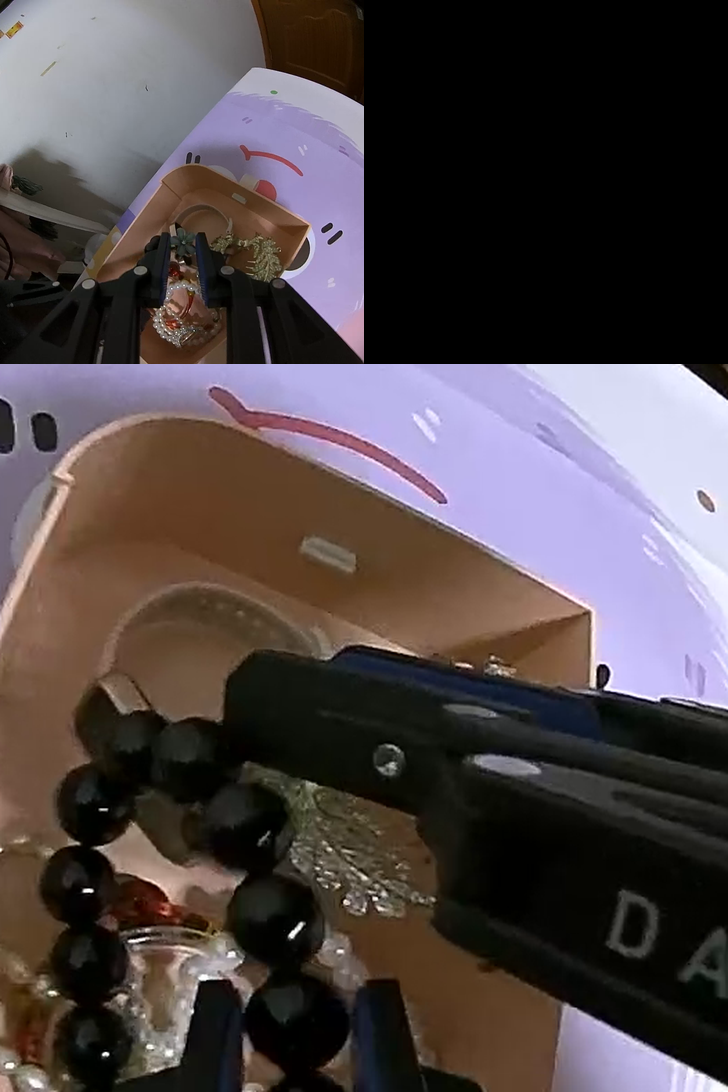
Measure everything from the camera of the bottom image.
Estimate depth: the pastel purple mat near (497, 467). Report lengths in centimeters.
Roughly 30.1 centimeters.
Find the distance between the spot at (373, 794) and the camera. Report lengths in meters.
Roughly 0.126 meters.
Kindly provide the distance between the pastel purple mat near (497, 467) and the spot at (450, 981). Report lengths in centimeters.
Roughly 19.3 centimeters.
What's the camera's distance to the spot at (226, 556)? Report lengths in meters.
Roughly 0.213 meters.
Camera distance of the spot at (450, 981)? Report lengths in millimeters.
Roughly 187 millimeters.
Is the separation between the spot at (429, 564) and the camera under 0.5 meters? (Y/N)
Y.
